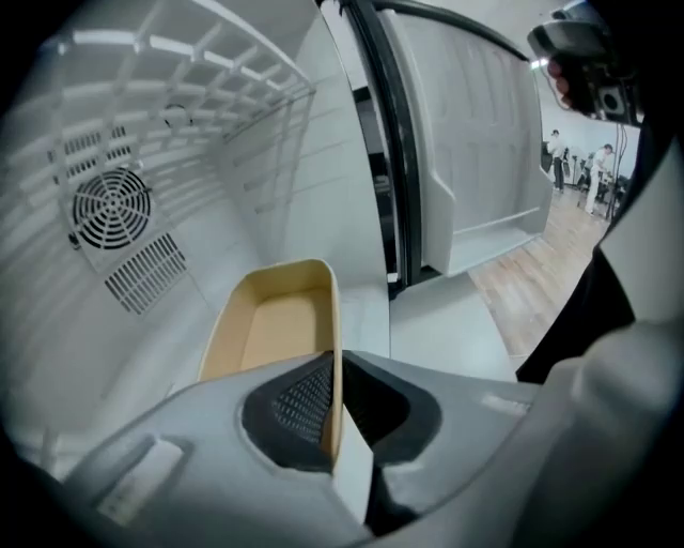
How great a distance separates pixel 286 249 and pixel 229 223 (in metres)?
0.10

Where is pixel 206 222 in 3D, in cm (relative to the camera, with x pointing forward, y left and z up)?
(17.6, 18.1, 6.7)

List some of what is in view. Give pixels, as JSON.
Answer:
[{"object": "tan container", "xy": [269, 328]}]

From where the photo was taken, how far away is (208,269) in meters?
0.18

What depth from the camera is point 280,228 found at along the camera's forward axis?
253 mm

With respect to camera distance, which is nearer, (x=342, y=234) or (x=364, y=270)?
(x=342, y=234)

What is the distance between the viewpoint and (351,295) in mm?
276

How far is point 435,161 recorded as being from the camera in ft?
0.58

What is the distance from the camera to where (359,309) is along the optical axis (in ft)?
0.82

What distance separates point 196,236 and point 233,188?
0.10m

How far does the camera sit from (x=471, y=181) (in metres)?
0.20

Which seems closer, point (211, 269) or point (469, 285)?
point (211, 269)

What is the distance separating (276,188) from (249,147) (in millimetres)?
73

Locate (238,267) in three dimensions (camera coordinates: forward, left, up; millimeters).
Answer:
(227, 159, 7)

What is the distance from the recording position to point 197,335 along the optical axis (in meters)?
0.15

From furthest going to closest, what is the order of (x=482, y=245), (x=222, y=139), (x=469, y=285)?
(x=469, y=285), (x=482, y=245), (x=222, y=139)

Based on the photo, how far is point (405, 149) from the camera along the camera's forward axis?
6.31 inches

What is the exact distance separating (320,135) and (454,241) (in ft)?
0.85
